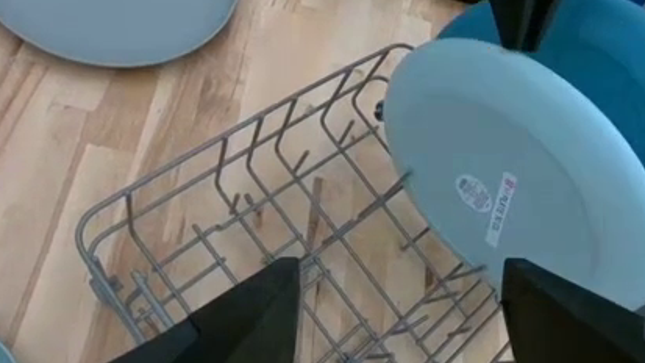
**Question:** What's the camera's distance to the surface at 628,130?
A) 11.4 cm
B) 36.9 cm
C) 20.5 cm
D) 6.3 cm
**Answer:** B

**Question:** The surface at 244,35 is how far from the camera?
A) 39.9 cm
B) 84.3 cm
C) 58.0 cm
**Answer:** C

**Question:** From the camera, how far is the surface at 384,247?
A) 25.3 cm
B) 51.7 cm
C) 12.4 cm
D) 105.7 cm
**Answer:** B

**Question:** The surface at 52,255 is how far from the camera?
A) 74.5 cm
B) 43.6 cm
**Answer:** B

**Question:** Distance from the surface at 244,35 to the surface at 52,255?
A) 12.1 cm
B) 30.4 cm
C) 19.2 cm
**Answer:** B

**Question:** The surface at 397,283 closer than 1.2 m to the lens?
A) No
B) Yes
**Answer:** B

